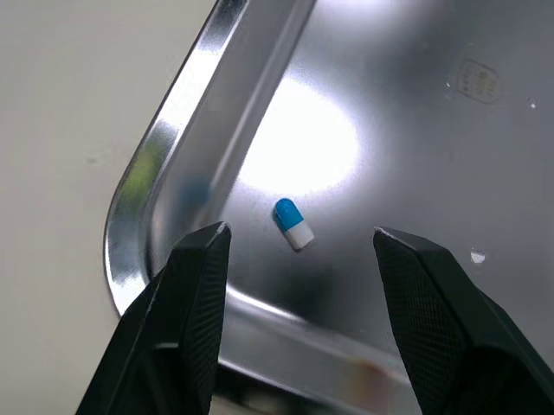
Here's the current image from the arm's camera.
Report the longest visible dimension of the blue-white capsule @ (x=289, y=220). I make the blue-white capsule @ (x=289, y=220) about 1.9 centimeters.
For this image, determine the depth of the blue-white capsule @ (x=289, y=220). Somewhere near 12.3 centimeters.
